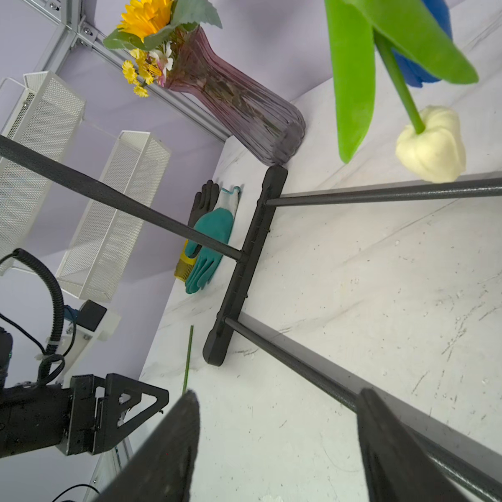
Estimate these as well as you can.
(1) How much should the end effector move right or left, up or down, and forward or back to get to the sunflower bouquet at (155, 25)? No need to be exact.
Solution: left by 0.14 metres / up by 0.15 metres / forward by 0.32 metres
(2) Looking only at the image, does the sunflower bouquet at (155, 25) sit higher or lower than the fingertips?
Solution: higher
